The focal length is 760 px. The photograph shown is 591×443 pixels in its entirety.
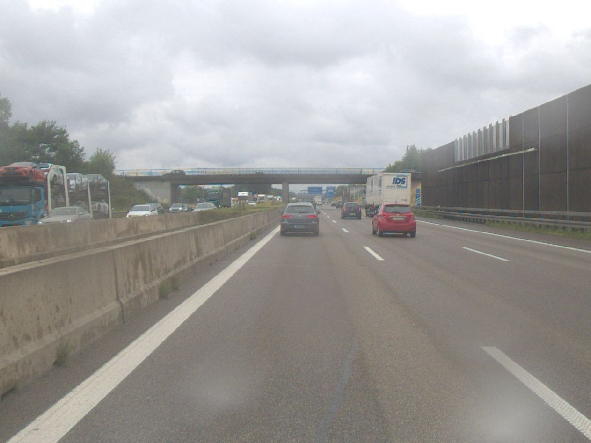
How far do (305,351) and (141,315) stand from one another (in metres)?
3.20

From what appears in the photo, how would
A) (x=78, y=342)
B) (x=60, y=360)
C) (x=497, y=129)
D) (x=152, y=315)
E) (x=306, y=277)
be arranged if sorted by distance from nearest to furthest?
(x=60, y=360), (x=78, y=342), (x=152, y=315), (x=306, y=277), (x=497, y=129)

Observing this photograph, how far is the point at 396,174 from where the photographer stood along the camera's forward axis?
65.6 metres

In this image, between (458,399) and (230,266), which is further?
(230,266)

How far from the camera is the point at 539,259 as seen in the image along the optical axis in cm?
2005

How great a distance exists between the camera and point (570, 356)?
24.8 ft

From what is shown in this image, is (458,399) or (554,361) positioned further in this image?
(554,361)

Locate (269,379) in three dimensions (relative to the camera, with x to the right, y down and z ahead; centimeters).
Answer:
(-22, 130, 659)

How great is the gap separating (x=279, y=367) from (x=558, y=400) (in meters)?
2.53

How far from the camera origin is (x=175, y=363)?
23.6ft

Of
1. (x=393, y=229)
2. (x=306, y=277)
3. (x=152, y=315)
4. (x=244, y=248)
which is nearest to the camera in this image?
(x=152, y=315)

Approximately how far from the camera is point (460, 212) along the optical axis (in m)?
63.8

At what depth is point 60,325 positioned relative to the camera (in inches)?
285

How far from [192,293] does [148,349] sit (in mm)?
4616

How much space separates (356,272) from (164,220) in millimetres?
17889

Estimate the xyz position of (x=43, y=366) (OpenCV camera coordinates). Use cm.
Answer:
(-214, 118, 655)

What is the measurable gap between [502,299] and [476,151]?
5458cm

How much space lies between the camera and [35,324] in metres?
6.60

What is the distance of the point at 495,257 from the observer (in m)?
21.1

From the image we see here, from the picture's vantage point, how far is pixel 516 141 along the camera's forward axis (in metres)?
50.6

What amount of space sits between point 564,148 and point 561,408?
3839cm

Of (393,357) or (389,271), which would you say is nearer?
(393,357)

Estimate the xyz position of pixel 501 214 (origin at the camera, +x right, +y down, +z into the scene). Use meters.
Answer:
(13.71, -0.44, 49.82)
